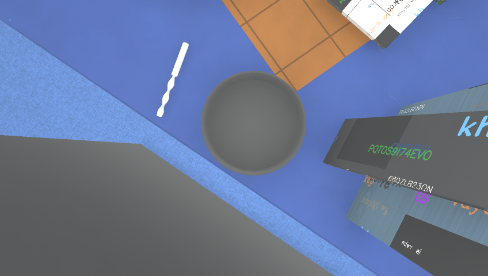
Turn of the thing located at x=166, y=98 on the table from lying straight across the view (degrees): 70
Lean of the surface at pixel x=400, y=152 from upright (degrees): 10
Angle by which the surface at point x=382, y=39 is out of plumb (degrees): 67
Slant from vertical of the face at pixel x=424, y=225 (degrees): 0
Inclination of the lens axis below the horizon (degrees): 87
